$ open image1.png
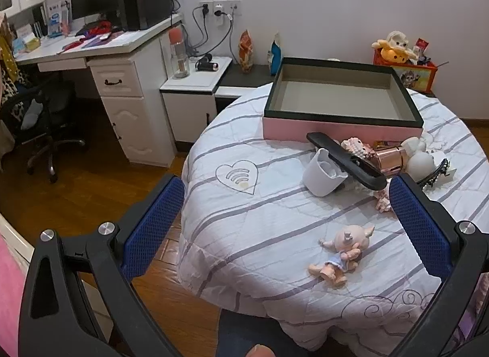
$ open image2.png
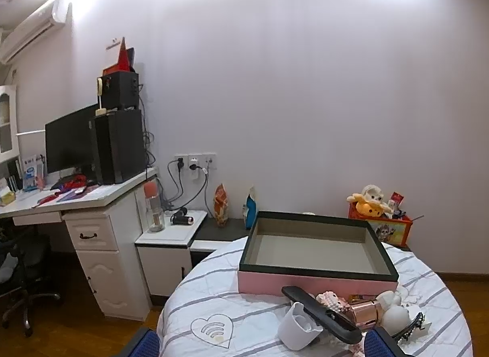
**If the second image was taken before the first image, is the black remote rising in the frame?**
yes

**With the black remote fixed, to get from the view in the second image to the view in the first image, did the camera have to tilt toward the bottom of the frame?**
yes

